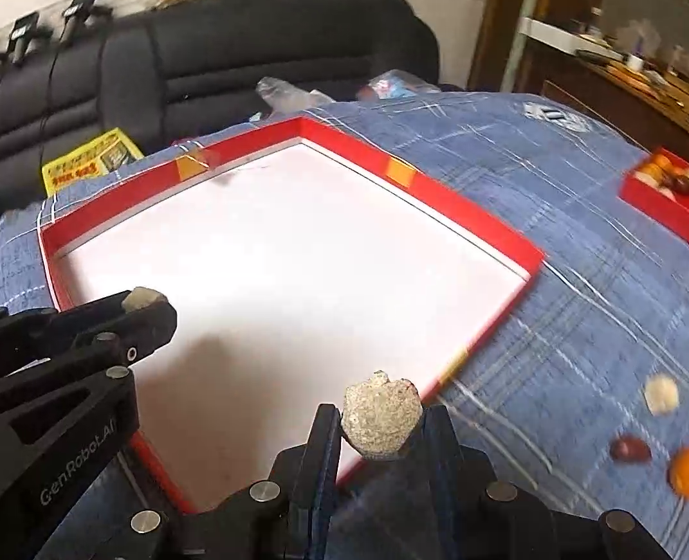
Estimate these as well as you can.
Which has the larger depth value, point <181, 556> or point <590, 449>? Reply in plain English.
I'd go with point <590, 449>.
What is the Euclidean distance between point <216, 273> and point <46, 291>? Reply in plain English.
My estimate is 0.133 m.
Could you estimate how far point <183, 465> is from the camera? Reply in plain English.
0.161 m.
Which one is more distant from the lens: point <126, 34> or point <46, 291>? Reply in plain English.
Point <126, 34>, it's more distant.
